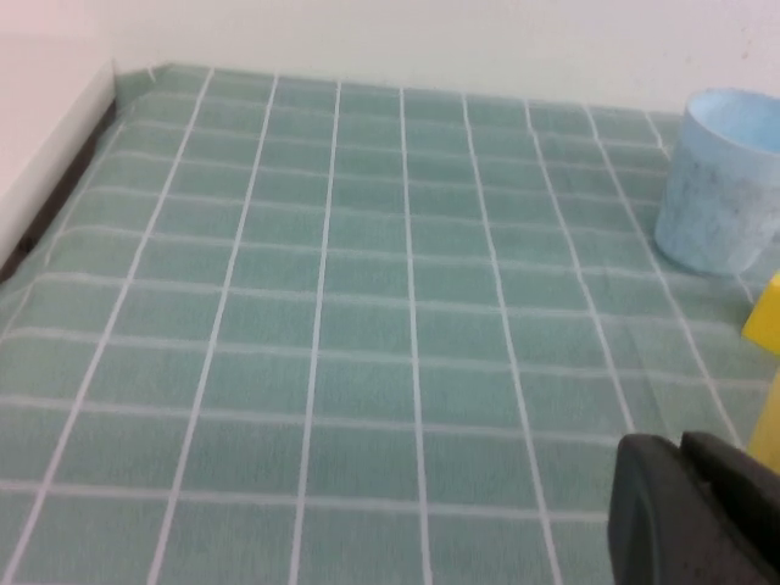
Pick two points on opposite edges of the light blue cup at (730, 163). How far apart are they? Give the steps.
Physical size: about 10.1 cm
Endpoints: (708, 273), (745, 91)
Size in the image = sqrt((745 - 708)^2 + (273 - 91)^2) = 186 px
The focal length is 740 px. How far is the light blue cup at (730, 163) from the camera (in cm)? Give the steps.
Distance from the camera = focal length * physical size / size in the image = 740 * 10.1 / 186 = 40.2 cm
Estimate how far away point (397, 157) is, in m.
0.493
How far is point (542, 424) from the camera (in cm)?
32.6
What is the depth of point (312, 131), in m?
0.508
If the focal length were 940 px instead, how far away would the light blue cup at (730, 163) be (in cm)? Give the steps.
Distance from the camera = focal length * physical size / size in the image = 940 * 10.1 / 186 = 51.0 cm
